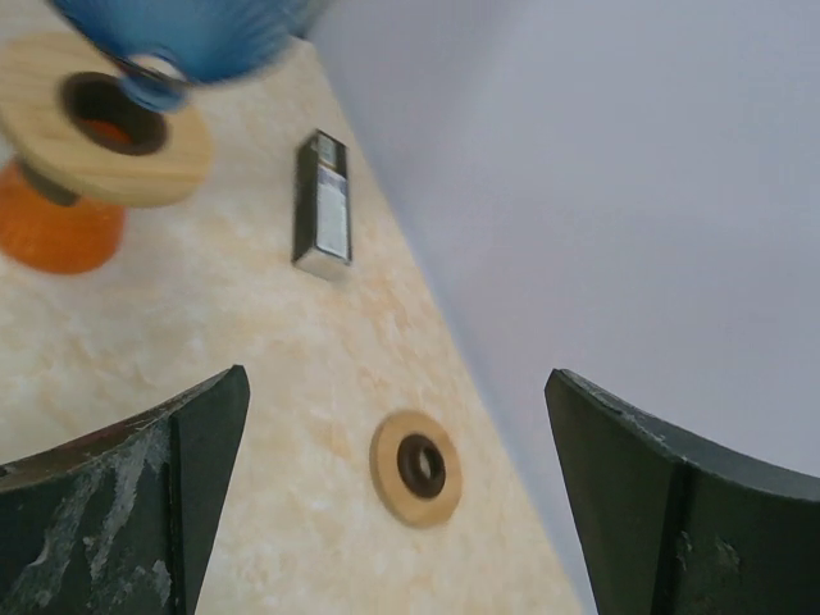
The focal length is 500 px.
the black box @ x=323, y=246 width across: 6.1 centimetres
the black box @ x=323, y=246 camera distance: 52.6 centimetres
